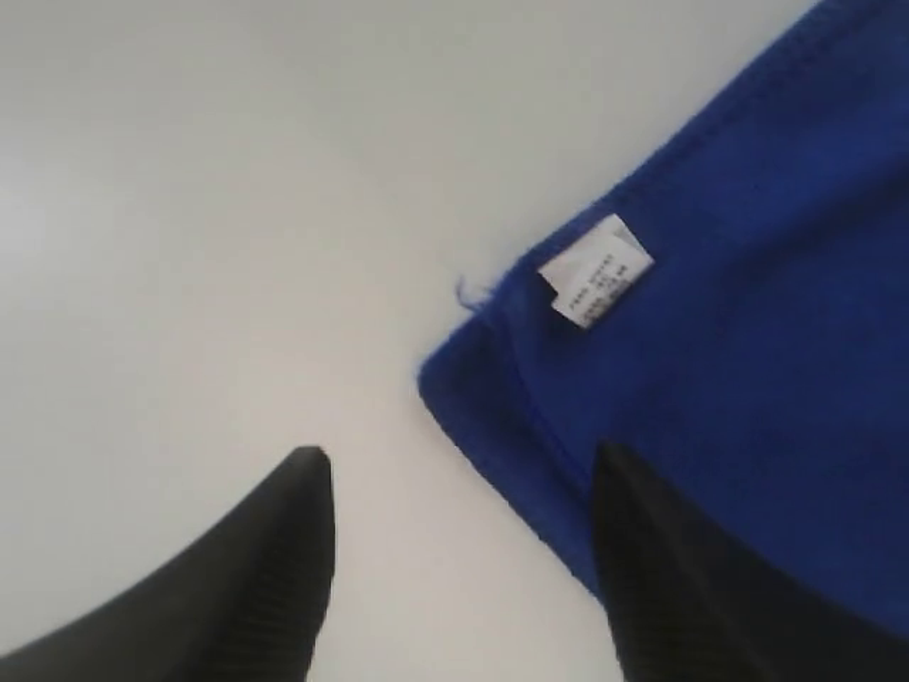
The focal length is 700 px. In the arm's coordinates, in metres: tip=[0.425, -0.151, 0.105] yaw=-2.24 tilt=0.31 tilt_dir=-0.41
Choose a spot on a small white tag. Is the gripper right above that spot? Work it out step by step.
Small white tag: pixel (597, 272)
Where the gripper would land: (480, 400)
Gap right in the picture ≈ 0.033 m
Gap up in the picture ≈ 0.039 m
Picture right, in the arm's axes = (cos(yaw), sin(yaw)) = (cos(-2.24), sin(-2.24)) = (-0.620, -0.784)
Picture up, in the arm's axes = (-sin(yaw), cos(yaw)) = (0.784, -0.620)
Move = gap right × picture right + gap up × picture up = 0.033 × (-0.620, -0.784) + 0.039 × (0.784, -0.620) = (0.010, -0.050) m
New position = tip + move = (0.425, -0.151) + (0.010, -0.050) = (0.435, -0.201) m
Length of the move = √(0.010² + (-0.050)²) = 0.051 m
Lined up (within 0.02 m)? 0.051 ≥ 0.02, so no
